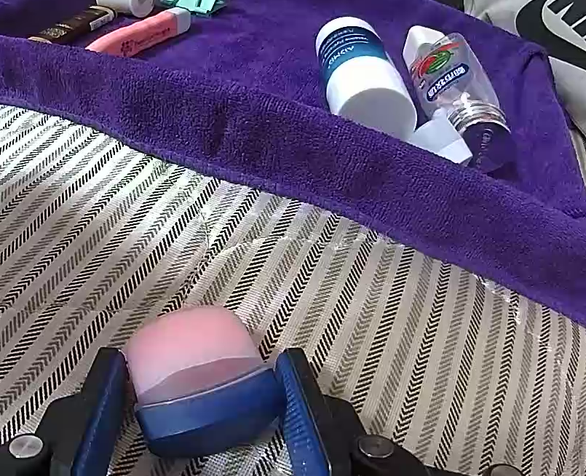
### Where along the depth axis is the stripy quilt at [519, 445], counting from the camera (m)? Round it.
~0.12 m.

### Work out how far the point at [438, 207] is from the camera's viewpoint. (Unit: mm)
~151 mm.

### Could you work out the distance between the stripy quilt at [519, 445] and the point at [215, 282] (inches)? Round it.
~5 in.

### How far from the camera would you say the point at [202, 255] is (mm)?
~149 mm.

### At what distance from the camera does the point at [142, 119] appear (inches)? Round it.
~7 in.

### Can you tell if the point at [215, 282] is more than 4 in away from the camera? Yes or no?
Yes.

